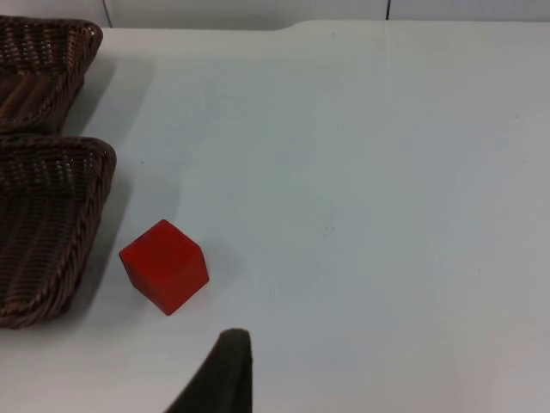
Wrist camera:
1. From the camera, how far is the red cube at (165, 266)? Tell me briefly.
Its depth is about 0.411 m.
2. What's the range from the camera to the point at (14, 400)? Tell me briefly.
It's about 0.399 m away.
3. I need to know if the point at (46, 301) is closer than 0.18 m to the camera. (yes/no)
no
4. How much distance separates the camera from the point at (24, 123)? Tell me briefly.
Looks like 0.505 m.
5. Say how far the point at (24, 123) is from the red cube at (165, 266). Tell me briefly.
roughly 0.221 m
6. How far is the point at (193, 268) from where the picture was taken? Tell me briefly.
Maybe 0.426 m.
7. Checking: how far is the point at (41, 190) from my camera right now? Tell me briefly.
Roughly 0.515 m.
